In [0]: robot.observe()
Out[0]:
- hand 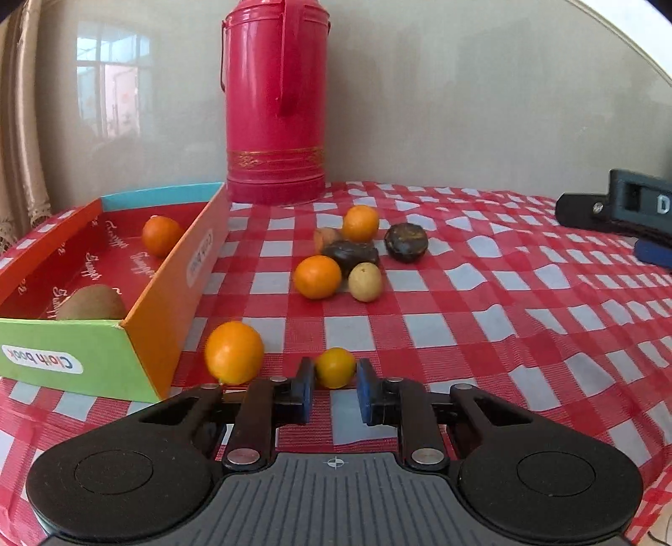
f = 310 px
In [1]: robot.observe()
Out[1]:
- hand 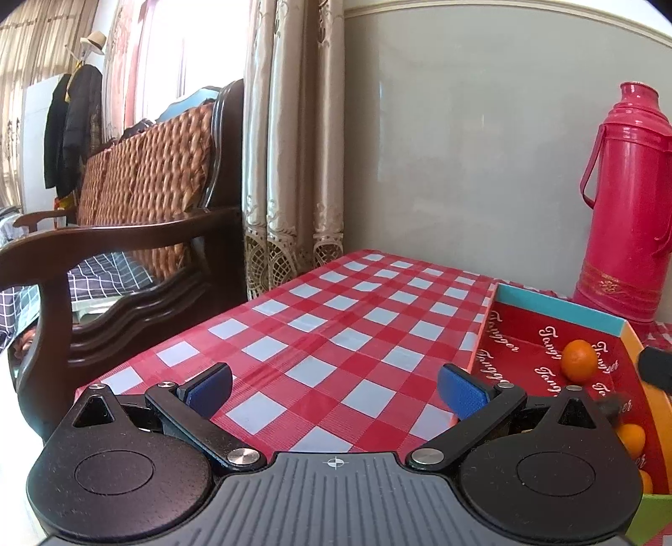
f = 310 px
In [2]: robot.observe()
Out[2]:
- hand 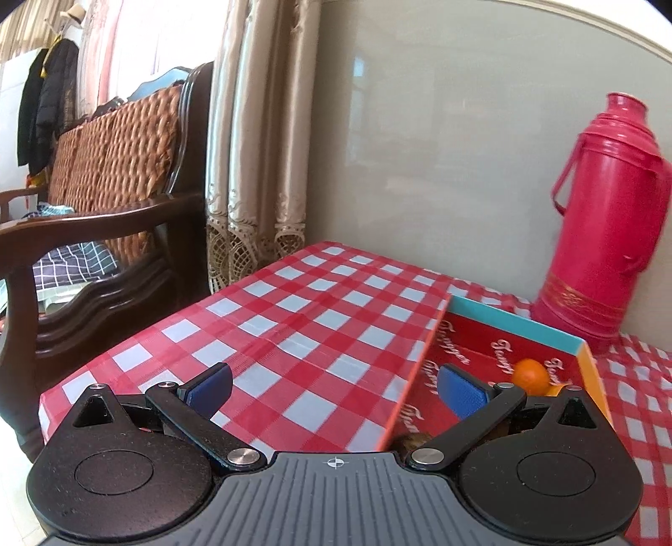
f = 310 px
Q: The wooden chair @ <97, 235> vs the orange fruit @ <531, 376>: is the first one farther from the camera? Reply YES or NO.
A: YES
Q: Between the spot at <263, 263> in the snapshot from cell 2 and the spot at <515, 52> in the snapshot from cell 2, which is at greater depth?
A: spot at <263, 263> in the snapshot from cell 2
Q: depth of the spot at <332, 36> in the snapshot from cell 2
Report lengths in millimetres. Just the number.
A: 486
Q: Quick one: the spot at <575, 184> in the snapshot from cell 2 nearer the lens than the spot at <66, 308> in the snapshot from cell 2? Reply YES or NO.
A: YES
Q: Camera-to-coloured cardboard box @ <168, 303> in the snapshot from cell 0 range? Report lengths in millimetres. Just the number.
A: 158
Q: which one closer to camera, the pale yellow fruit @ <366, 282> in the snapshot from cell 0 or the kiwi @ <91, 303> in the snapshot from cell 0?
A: kiwi
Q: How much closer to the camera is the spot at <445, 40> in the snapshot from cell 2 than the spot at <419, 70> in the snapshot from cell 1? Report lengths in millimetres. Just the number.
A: 81
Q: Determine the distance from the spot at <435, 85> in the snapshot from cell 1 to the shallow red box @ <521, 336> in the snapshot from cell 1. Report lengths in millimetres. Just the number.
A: 467
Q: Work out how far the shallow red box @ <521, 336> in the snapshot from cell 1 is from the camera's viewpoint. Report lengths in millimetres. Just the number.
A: 299
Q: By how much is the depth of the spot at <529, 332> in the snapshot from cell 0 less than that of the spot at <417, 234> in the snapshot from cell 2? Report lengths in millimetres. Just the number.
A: 358
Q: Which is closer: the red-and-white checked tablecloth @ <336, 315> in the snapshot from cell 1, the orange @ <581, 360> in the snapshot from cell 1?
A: orange
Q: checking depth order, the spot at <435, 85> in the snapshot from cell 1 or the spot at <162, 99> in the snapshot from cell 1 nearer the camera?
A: spot at <435, 85> in the snapshot from cell 1
